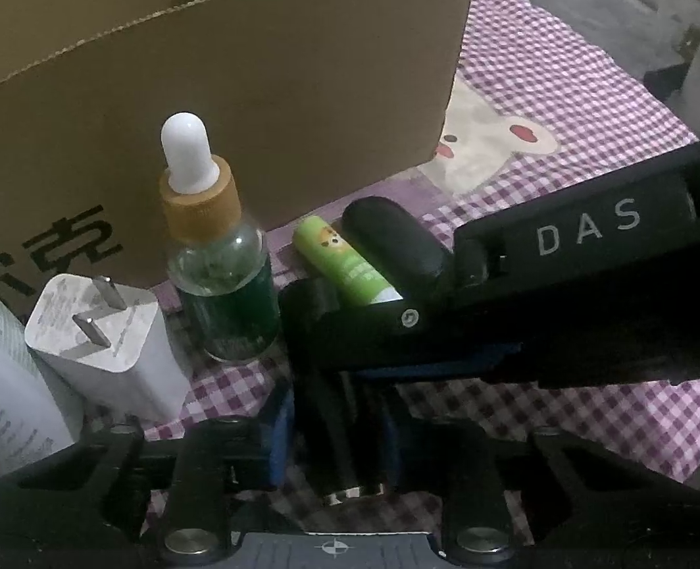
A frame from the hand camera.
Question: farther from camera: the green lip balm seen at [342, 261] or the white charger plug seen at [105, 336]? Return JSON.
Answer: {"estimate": "green lip balm"}

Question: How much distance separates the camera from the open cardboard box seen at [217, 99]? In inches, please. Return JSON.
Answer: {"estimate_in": 5.4}

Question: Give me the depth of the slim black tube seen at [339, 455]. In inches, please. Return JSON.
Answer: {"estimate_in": 5.2}

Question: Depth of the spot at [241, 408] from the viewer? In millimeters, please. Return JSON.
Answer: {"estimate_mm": 163}

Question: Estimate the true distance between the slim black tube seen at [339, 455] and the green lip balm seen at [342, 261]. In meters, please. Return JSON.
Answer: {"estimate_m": 0.074}

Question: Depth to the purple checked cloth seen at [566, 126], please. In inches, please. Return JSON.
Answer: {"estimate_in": 10.2}

